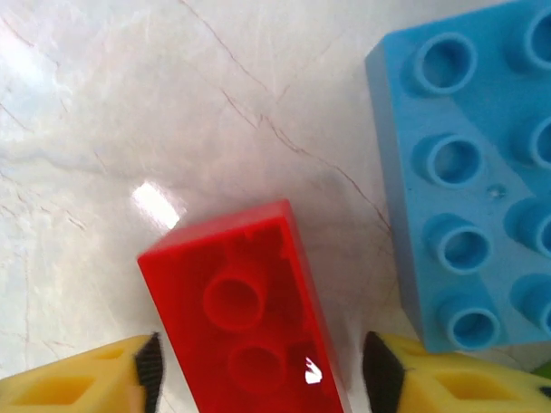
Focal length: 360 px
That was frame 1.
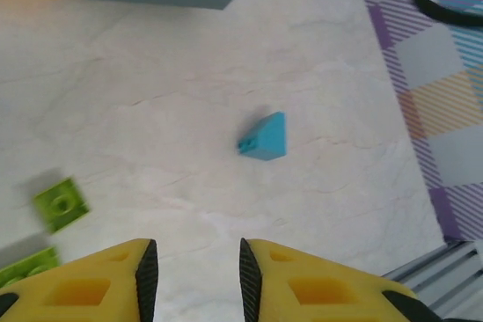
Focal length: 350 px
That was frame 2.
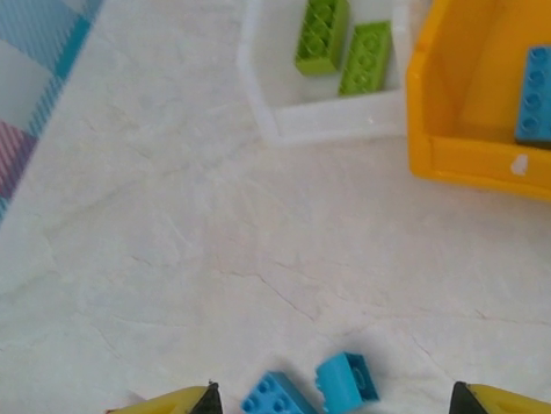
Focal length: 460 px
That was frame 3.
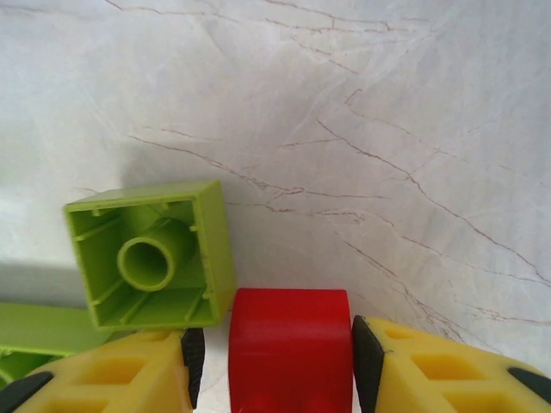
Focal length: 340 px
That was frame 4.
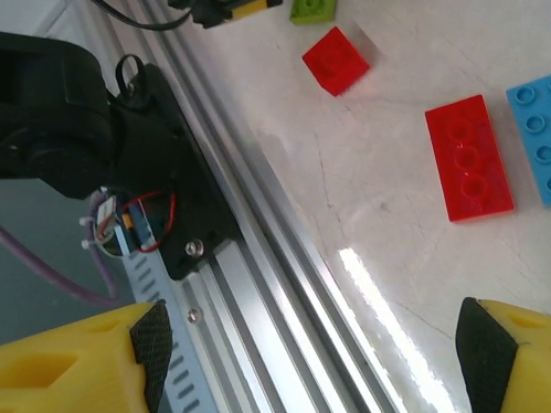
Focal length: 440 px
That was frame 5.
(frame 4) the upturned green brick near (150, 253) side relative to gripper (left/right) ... left
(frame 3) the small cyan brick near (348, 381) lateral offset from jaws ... right: 1.0 cm
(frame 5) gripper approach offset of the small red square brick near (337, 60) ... 21.4 cm
